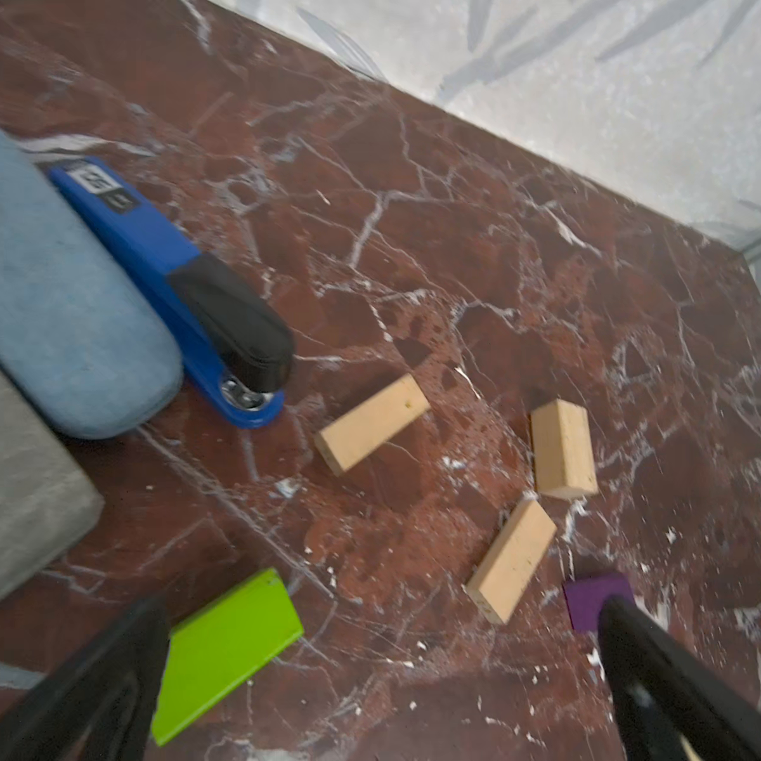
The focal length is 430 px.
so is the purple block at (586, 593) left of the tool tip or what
No
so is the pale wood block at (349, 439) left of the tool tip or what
Yes
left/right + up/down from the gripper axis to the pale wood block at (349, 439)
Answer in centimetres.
1.9cm left / 5.1cm down
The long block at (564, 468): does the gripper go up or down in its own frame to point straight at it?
Down
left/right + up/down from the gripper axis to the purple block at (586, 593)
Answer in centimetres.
13.7cm right / 16.3cm down
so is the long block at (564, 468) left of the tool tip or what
No
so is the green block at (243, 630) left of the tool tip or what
Yes
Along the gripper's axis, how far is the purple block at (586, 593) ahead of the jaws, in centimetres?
Approximately 13.5cm
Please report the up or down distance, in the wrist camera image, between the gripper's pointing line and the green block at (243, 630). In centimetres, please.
7.9cm down
